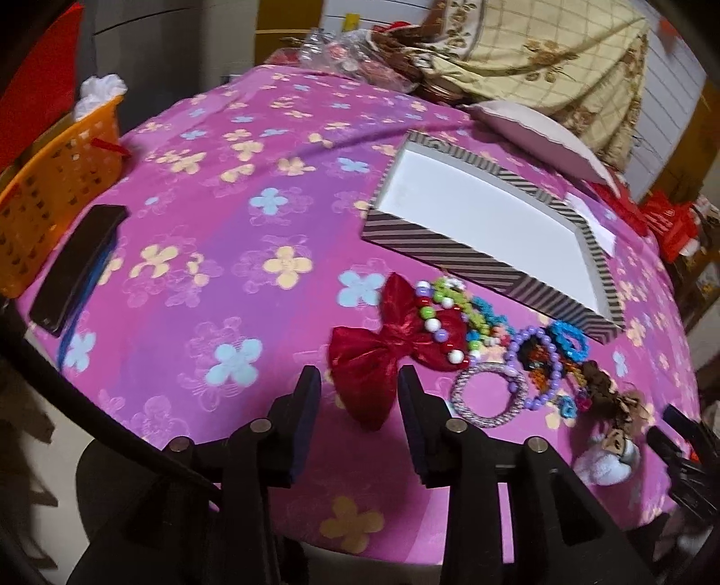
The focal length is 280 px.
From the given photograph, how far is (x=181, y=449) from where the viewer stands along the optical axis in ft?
0.198

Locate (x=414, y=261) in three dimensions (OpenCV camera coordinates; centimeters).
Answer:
(4.9, -3.7, 24.6)

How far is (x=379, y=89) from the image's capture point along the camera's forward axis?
591 millimetres

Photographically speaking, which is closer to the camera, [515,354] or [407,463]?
[407,463]

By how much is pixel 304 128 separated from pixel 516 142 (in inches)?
19.37

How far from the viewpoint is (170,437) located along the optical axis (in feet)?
0.428

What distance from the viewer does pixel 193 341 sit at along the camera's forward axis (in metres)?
0.169

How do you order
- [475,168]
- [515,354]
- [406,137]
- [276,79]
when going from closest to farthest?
[515,354] → [406,137] → [475,168] → [276,79]

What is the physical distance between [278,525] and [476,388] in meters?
0.168

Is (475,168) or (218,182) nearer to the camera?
(218,182)

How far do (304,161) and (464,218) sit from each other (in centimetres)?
20.4

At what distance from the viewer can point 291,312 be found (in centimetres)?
19.7

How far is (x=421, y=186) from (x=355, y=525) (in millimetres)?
346

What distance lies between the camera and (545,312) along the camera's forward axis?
24.3 centimetres

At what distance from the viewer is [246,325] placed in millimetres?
185

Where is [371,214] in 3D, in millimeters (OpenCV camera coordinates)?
(10, -72, 222)

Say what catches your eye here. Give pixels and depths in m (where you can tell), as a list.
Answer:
- orange basket (49, 189)
- bead necklace (431, 324)
- dark flat case (76, 266)
- red bow (383, 355): 0.173 m
- silver bangle (490, 398)
- striped shallow box (450, 251): 0.226 m

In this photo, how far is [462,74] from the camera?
620 millimetres
